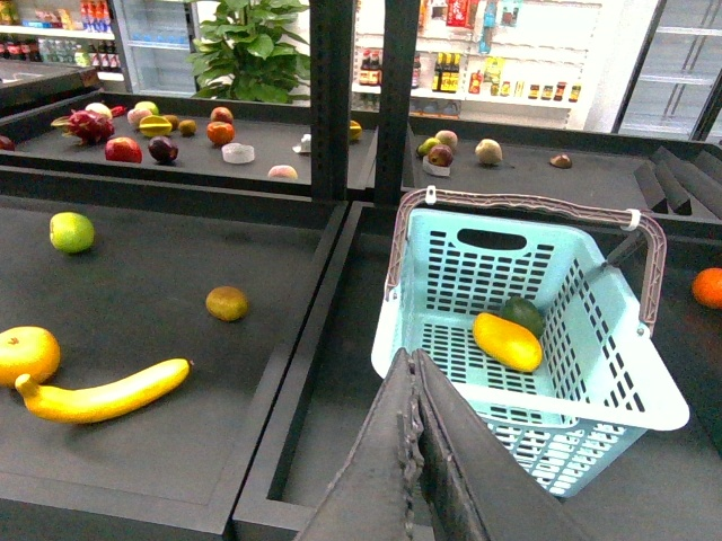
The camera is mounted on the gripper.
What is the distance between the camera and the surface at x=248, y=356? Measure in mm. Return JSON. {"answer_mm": 677}
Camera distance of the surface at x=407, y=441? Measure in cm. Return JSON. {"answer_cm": 7.1}
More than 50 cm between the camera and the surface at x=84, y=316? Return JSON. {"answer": true}
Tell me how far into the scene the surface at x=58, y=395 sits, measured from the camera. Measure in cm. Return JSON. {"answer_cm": 54.0}
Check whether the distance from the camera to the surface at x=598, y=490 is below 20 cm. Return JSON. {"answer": false}
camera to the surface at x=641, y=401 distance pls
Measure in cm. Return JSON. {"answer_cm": 44.5}
